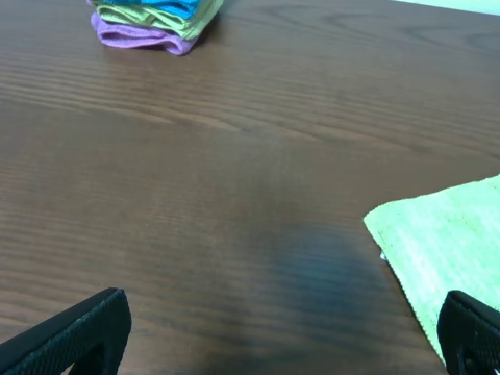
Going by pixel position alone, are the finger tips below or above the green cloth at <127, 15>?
below
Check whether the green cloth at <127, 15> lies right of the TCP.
no
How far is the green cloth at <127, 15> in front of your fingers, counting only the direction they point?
31.2 cm
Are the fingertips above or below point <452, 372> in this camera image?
above
